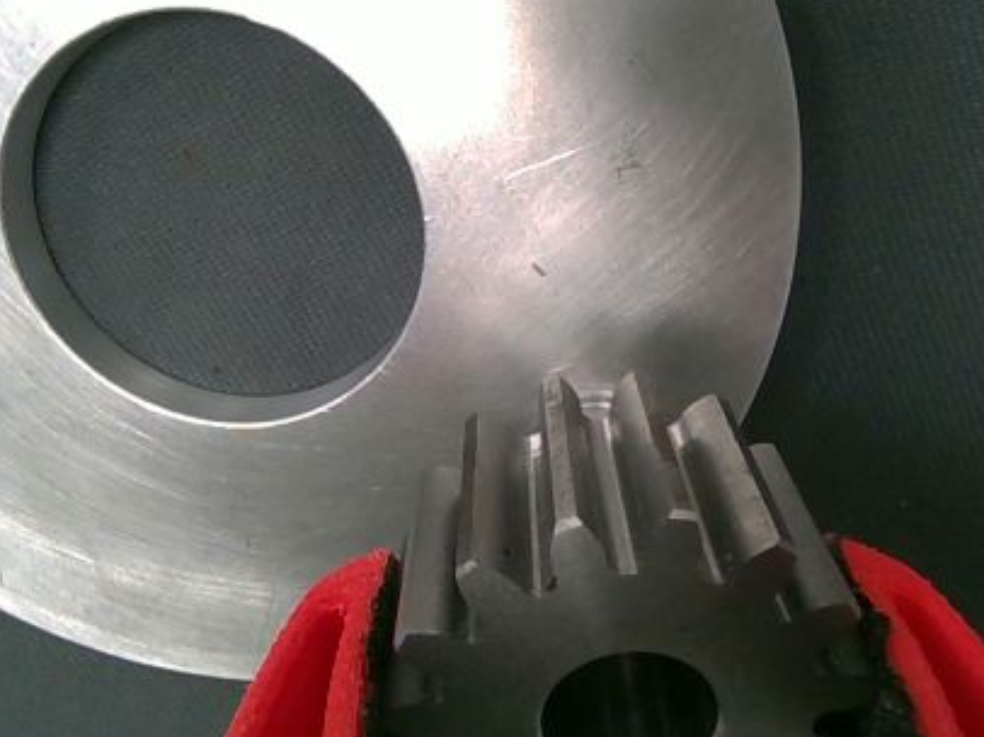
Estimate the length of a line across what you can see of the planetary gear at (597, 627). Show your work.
Actual size ≈ 3.9 cm
Endpoints: (399, 611), (853, 648)
Size in pixels = √((853 - 399)² + (648 - 611)²) = 456 px
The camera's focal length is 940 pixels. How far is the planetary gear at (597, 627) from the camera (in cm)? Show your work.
Distance = focal length × actual size / size in pixels = 940 × 3.9 / 456 = 8.0 cm
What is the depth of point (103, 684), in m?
0.144
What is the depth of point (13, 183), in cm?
11.0
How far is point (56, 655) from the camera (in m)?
0.142
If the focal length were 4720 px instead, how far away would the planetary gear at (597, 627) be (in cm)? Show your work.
Distance = focal length × actual size / size in pixels = 4720 × 3.9 / 456 = 40.4 cm
